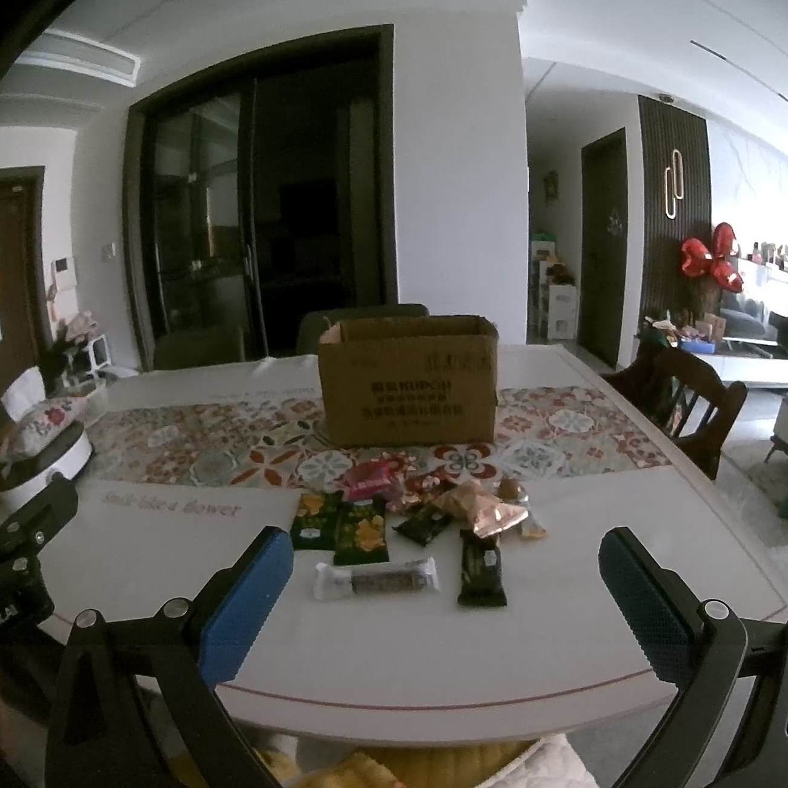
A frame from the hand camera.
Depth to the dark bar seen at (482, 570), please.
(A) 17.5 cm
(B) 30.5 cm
(B)
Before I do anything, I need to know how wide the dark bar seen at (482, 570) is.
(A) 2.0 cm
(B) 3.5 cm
(B)
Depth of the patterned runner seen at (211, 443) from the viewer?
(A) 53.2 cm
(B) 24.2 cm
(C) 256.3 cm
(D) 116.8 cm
(A)
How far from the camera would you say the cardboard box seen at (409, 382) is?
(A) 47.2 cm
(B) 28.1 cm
(A)
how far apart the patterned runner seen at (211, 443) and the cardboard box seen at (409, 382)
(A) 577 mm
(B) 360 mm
(B)
